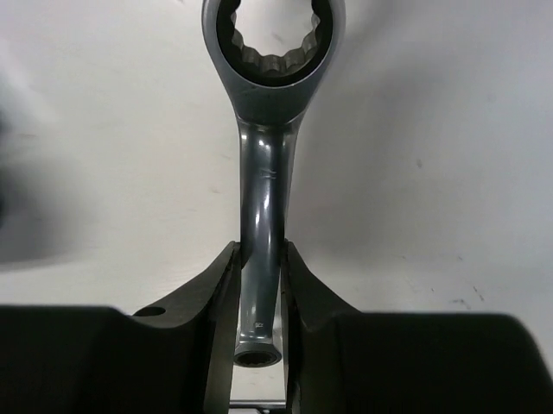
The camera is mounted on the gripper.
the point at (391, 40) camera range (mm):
119
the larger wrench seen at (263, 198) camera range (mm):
122
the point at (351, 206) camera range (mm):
167
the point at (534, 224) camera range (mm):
160
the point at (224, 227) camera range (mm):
188
